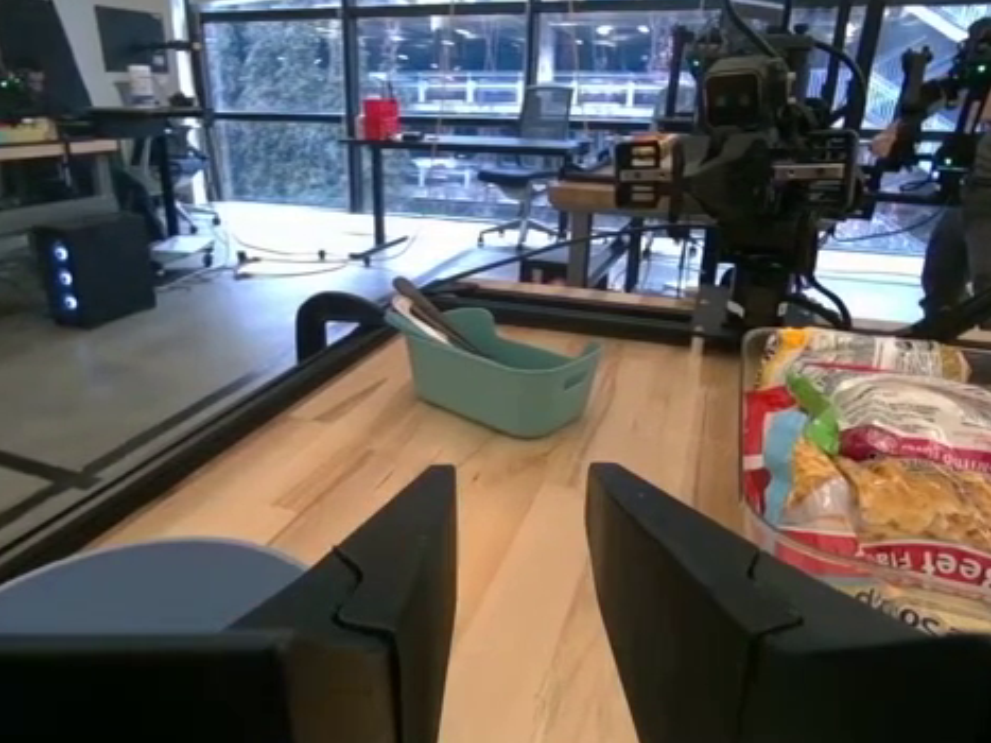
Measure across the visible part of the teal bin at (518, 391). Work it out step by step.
Physical size ≈ 14.9 cm
Edge pixels: (407, 346), (586, 398)
Size in pixels = √((586 − 407)² + (398 − 346)²) = 186 px
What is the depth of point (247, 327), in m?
3.376
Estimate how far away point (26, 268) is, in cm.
368.8
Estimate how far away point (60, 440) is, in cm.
227.1
